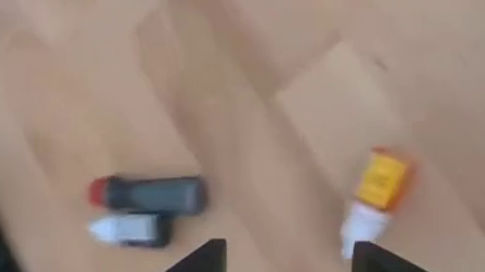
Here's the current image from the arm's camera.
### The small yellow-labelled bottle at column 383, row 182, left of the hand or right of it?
right

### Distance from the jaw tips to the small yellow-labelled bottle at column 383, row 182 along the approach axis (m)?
0.063 m

